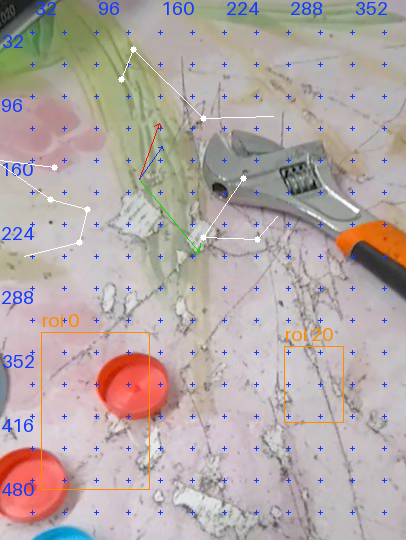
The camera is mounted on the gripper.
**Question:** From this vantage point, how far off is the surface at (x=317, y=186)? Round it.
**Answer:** ~28 centimetres

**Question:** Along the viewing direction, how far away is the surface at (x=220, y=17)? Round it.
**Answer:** ~38 centimetres

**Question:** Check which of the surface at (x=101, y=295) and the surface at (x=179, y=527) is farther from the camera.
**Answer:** The surface at (x=101, y=295)

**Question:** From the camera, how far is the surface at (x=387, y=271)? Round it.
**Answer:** ~25 centimetres

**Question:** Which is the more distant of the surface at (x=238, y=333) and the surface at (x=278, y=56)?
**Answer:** The surface at (x=278, y=56)

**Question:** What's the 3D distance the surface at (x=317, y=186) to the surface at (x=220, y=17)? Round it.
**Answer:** ~16 centimetres

